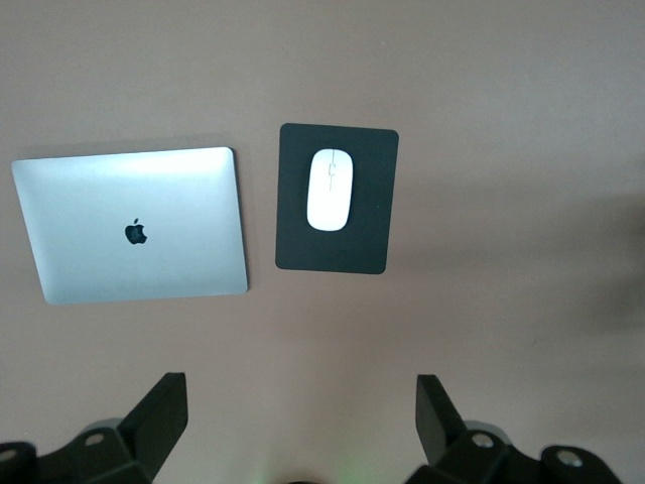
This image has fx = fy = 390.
Please tell me the depth of the spot at <141, 228> as seen from the camera. In cm, please.
approx. 55.8 cm
Using depth, how far is the spot at <356, 341> from the spot at <597, 298> in cm?
approx. 38.5 cm
From the camera, how far is the spot at <107, 433> in cm?
approx. 10.7 cm
camera to the spot at <356, 341> distance pls
In cm, please.
approx. 61.7 cm
Of the spot at <597, 298> and the spot at <237, 55>, which lies nearer to the camera?
the spot at <237, 55>
How far into the scene is the spot at <203, 311>, counting from the camera in cm?
approx. 59.8 cm
Estimate the true distance between the spot at <237, 55> and the spot at <141, 228>. In cm, please.
approx. 27.3 cm
